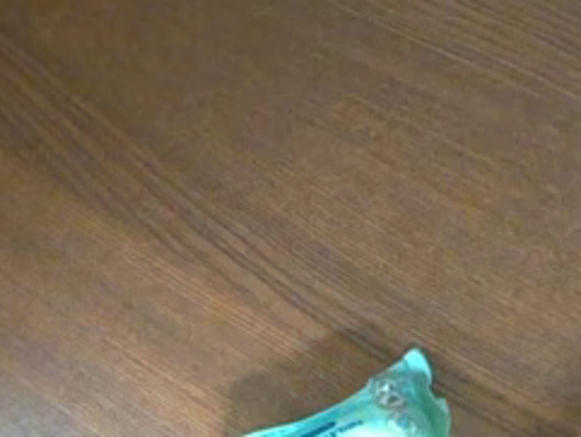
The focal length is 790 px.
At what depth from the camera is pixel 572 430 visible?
36.6 cm

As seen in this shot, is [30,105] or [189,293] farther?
[30,105]

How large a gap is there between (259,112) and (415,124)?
0.088m

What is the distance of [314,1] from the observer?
1.499 ft

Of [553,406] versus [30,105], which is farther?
[30,105]

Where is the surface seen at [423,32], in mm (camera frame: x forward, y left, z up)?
(438, -74, 104)

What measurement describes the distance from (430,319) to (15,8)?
12.68 inches

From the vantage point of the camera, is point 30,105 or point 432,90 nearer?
point 432,90

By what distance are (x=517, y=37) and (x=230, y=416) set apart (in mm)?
254

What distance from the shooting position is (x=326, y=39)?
0.448m

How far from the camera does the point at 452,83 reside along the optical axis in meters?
0.427

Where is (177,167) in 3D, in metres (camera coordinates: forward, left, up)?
(0.442, 0.064, 0.029)

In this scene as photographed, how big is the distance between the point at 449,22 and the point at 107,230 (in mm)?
224

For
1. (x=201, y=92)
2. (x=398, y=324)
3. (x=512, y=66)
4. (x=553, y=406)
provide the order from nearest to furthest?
(x=553, y=406) → (x=398, y=324) → (x=512, y=66) → (x=201, y=92)

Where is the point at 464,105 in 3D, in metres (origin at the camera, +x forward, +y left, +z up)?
(0.422, -0.094, 0.061)

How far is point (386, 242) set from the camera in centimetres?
40.8

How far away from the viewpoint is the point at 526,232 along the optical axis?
0.396 m

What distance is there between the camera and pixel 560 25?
42.5 centimetres

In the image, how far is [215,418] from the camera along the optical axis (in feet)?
1.305

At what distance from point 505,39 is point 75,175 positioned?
0.253 metres

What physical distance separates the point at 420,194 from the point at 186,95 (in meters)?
0.148

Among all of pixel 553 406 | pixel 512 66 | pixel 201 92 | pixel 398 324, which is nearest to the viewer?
pixel 553 406

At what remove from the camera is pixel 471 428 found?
0.374 meters
